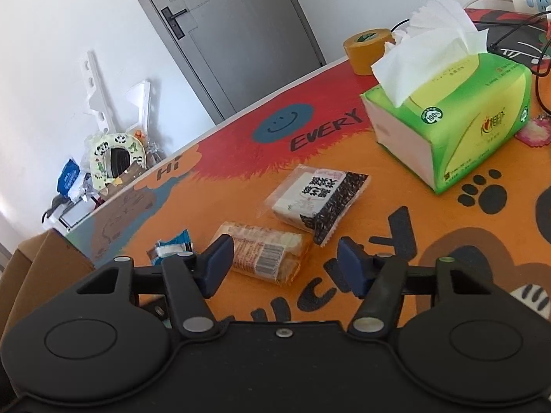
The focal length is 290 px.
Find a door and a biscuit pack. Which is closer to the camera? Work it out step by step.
Door: at (222, 5), depth ≈ 156.4 cm
Biscuit pack: at (266, 254), depth ≈ 20.6 cm
Comparison: 20.6 < 156.4
Closer: biscuit pack
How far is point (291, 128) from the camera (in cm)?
38.7
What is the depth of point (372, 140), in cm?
28.9
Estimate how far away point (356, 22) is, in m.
1.159
